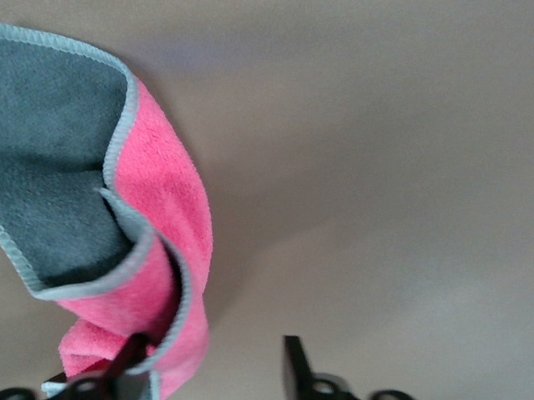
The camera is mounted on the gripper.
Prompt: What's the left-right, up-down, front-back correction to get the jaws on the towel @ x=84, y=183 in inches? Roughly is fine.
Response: left by 2 inches; up by 3 inches; forward by 1 inch

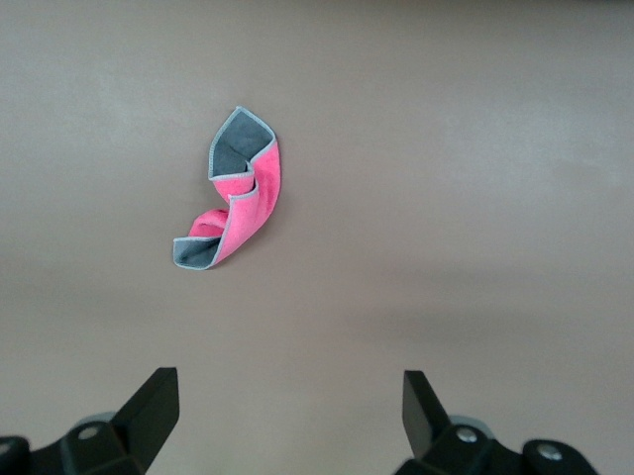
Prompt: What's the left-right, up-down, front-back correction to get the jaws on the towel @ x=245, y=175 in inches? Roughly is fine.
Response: left by 3 inches; up by 4 inches; forward by 13 inches

